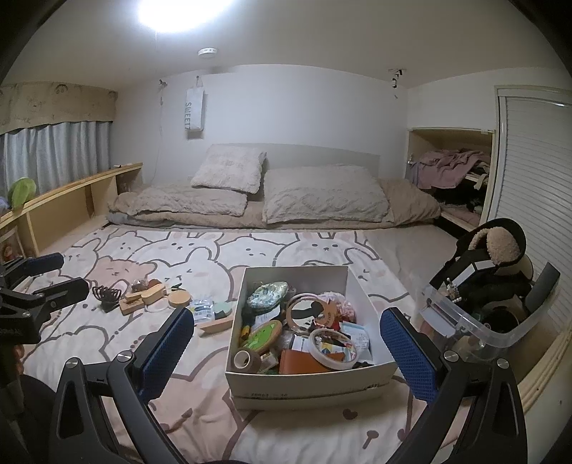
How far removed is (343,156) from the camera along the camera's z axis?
1.362 m

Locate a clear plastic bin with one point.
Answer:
(473, 323)

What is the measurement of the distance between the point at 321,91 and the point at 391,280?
1231 mm

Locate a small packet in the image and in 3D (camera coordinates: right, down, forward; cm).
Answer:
(201, 309), at (-21.9, 16.0, 51.4)

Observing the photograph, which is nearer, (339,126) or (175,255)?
(175,255)

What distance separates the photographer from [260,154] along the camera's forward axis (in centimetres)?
125.2

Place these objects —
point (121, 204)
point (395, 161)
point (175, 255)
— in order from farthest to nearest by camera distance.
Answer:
point (395, 161) → point (121, 204) → point (175, 255)

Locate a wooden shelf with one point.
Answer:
[72,189]

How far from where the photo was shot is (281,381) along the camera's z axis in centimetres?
25.7

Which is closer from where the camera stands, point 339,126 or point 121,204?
point 121,204

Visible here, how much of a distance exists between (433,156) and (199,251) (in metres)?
1.406

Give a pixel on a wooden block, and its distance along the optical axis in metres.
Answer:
[216, 325], 0.459 metres

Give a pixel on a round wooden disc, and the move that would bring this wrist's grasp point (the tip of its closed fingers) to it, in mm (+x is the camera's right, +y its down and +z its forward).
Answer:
(178, 299), offset (-296, 106, 401)

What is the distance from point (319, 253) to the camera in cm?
84.0

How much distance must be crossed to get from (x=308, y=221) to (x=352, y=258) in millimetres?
345

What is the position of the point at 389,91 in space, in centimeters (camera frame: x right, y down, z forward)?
(72.2, -109.5, 116.0)

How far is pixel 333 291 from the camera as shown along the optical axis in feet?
1.839

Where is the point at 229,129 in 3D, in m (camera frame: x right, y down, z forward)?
(-0.377, -0.752, 1.246)

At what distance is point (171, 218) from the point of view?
1001 millimetres

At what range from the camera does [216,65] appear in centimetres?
102.0

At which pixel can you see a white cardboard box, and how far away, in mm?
(297, 273), 539 mm

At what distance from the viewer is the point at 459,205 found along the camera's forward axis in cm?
102.9

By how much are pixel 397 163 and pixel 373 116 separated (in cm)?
39.3
